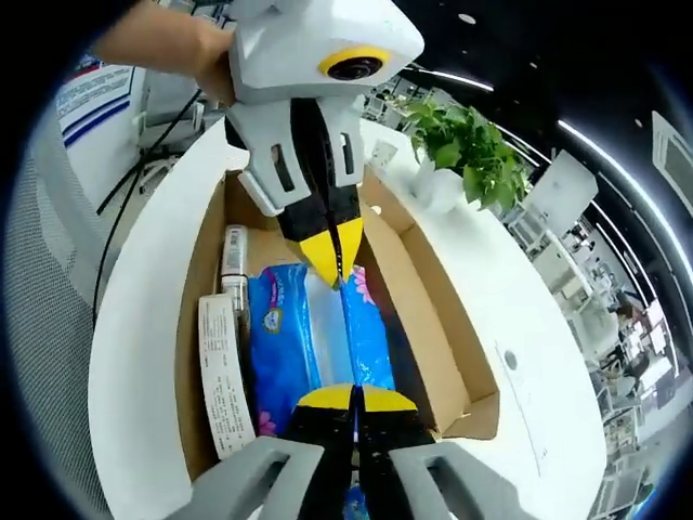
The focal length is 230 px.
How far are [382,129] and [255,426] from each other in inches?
60.51

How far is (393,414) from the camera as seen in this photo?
79mm

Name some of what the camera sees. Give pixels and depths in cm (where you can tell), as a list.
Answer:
- blue pack (313,336): 13.4 cm
- potted plant (465,141): 41.5 cm
- small tube (233,254): 21.7 cm
- white carton (221,390): 11.1 cm
- shoe box (422,315)

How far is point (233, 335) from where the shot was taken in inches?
5.42

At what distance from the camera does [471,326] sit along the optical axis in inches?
10.56

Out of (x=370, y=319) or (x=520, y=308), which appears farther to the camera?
(x=520, y=308)

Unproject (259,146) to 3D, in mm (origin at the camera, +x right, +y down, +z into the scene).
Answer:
(-48, -64, 91)

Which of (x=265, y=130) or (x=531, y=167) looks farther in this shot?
(x=531, y=167)

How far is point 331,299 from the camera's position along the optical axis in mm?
152

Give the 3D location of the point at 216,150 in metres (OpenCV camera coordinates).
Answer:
(-0.335, -0.301, 0.398)

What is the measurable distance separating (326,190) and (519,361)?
1.449ft

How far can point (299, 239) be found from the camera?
12.4 centimetres

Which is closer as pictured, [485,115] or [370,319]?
[370,319]

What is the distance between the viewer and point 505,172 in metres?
0.383

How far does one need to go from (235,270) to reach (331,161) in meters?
0.150

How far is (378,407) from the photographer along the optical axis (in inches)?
3.34

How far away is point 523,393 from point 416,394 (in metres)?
0.315

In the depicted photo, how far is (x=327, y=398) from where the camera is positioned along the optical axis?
0.296ft
